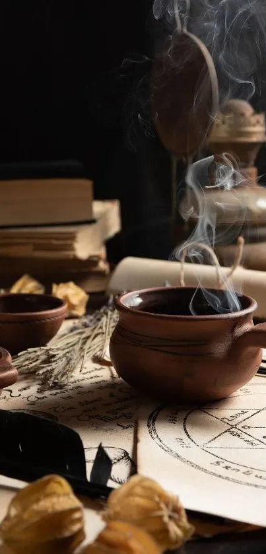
Distance between the round metallic disc located at (184, 93) and the dried lavender bundle located at (70, 348) please
Use centimetres. Answer in JSON.
Answer:
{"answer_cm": 36.9}
Say the depth of the golden physalis husk located at (72, 298). Use centimetres. Answer in JSON.
Answer:
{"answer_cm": 108.1}
How much further from the camera does the spot at pixel (4, 119) appear to be than the dried lavender bundle located at (70, 348)? Use centimetres. Answer in JSON.
Answer:
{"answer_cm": 47.0}
